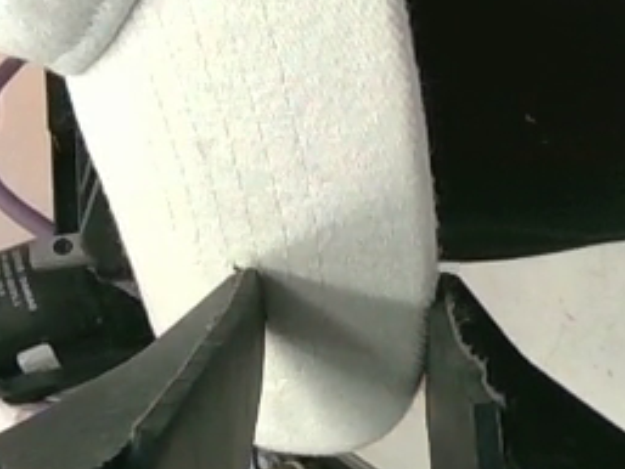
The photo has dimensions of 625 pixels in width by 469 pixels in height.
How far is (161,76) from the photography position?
14.1 cm

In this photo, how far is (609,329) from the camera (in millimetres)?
423

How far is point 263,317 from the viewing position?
15.1 centimetres

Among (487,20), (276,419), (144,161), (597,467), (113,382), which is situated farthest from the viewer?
(276,419)

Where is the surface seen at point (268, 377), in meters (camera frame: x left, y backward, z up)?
(0.007, -0.169, -0.025)

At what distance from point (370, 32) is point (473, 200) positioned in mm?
40

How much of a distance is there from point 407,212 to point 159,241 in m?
0.047

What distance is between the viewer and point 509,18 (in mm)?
130

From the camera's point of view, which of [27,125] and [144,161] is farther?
[27,125]

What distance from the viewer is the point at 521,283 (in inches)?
18.69

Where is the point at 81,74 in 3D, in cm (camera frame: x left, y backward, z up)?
(3.5, -14.8, 2.5)

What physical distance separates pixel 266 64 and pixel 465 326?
4.6cm

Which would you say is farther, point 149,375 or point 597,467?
point 149,375

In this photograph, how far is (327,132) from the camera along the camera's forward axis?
5.27 inches

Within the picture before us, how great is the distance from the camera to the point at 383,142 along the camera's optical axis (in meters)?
0.131

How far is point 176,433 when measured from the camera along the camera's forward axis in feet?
0.296

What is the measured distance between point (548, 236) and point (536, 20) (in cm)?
4.7

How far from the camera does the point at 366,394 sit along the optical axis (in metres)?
0.161

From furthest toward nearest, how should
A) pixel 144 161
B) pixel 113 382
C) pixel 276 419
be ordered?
pixel 276 419 > pixel 144 161 > pixel 113 382

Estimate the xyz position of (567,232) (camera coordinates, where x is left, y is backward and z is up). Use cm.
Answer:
(-4.4, -16.2, 0.0)

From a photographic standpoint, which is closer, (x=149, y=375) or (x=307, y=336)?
(x=149, y=375)

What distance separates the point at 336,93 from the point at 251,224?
29 mm
